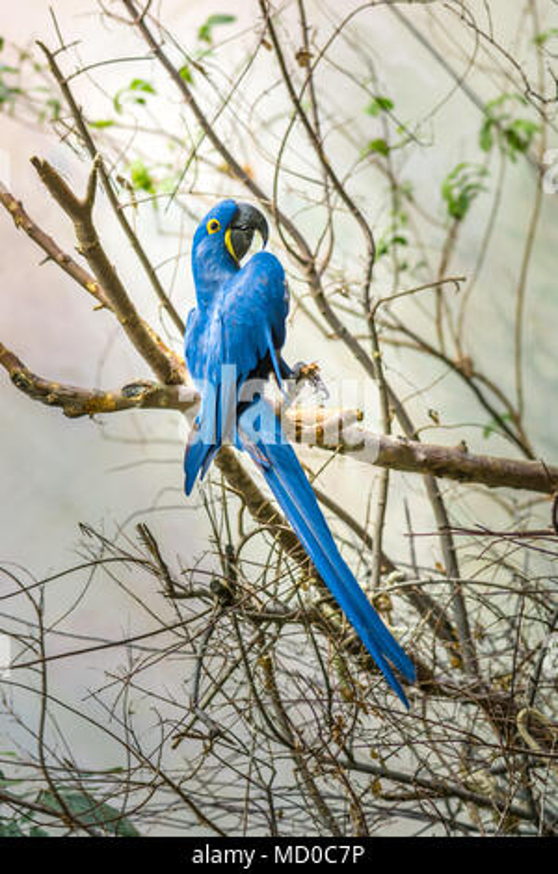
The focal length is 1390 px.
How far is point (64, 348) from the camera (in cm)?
282.4
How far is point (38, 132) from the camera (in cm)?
280.4
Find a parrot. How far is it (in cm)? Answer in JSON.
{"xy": [248, 415], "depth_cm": 210.7}
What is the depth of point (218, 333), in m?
2.143
